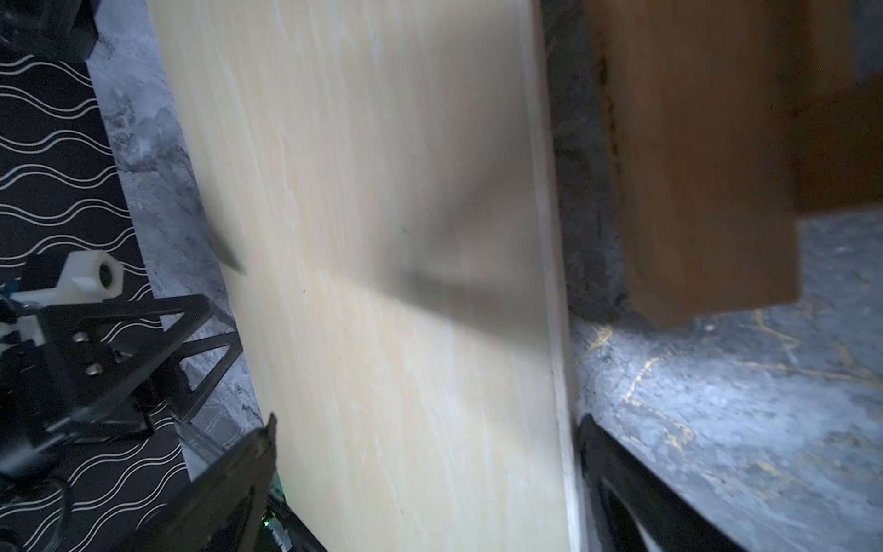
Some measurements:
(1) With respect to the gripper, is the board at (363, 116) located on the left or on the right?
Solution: left
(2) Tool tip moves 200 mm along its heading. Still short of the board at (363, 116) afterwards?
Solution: no
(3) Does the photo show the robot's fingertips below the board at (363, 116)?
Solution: yes
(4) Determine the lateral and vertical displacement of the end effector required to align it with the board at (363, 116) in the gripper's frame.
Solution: left: 26 mm and up: 84 mm
